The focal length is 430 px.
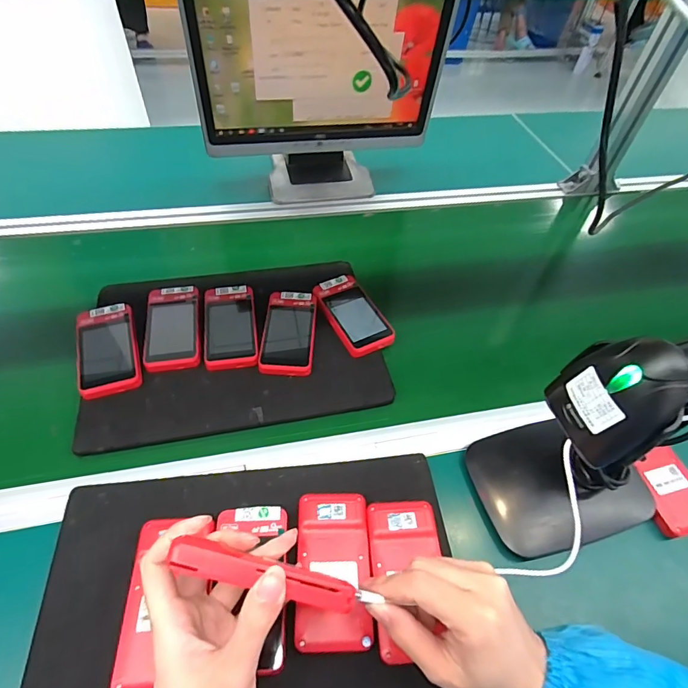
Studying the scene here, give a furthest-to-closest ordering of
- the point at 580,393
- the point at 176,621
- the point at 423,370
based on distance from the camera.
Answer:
1. the point at 423,370
2. the point at 580,393
3. the point at 176,621

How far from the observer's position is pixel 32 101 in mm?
1631

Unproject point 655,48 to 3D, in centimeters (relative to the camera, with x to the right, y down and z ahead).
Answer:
(46.9, -44.6, 64.8)

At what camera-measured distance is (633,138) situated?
0.760 meters

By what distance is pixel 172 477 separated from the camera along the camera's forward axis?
1.381 feet

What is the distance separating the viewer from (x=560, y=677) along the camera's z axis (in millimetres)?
293

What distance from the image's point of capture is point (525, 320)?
3.472ft

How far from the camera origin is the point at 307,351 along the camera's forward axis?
1.682 ft

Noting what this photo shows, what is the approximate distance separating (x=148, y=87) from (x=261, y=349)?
6.881 ft

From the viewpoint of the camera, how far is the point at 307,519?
387 mm

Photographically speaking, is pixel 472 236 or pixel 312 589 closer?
pixel 312 589

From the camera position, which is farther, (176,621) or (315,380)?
(315,380)

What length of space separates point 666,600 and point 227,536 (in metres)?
0.406

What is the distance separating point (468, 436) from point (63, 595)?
15.74 inches

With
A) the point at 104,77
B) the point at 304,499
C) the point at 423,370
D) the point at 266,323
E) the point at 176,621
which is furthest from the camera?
the point at 104,77

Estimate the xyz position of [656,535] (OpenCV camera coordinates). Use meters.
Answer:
(0.308, 0.189, 0.427)

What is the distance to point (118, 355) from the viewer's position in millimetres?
497

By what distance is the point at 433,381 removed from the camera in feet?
3.730

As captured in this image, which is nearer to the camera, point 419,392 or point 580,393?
point 580,393

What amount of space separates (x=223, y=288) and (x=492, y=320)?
74.4cm

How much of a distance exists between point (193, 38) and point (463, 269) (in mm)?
699

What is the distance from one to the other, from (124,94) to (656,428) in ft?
7.526

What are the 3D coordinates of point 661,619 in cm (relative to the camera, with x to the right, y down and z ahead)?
(28.7, 24.9, 39.1)
